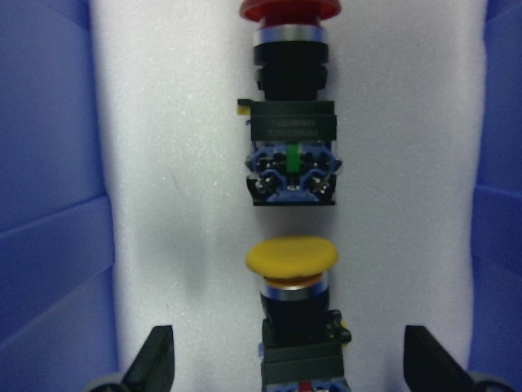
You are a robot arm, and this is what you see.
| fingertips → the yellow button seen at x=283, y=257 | 3 cm |
